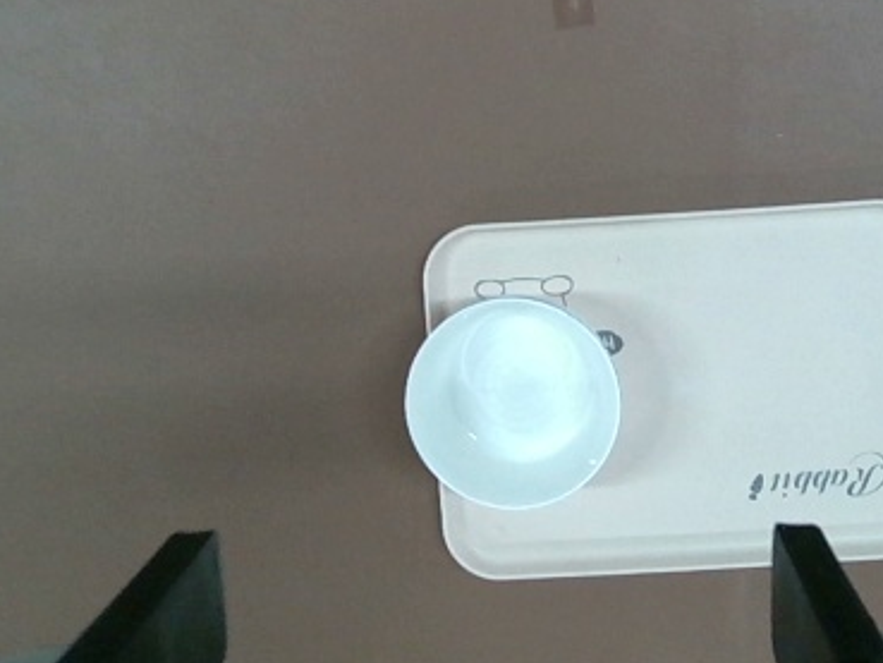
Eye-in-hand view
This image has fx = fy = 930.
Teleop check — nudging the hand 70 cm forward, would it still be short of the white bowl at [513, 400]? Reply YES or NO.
NO
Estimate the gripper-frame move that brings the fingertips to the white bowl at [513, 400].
1.8 cm left, 9.4 cm down, 38.2 cm forward
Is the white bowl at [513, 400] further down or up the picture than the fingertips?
up
